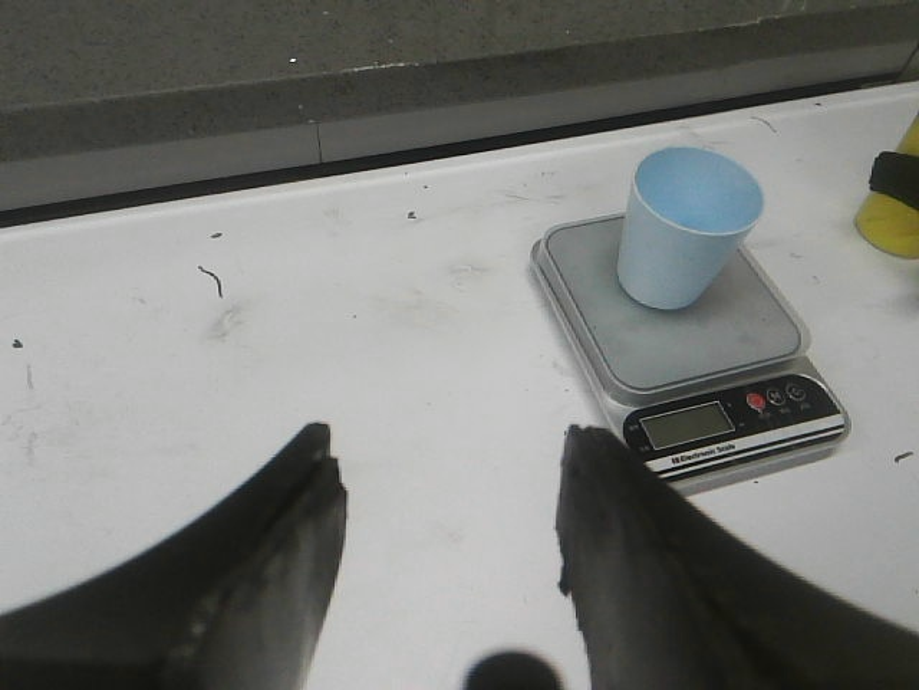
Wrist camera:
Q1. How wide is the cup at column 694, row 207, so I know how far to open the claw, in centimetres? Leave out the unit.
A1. 9.8

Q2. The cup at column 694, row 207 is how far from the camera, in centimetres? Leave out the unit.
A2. 44.8

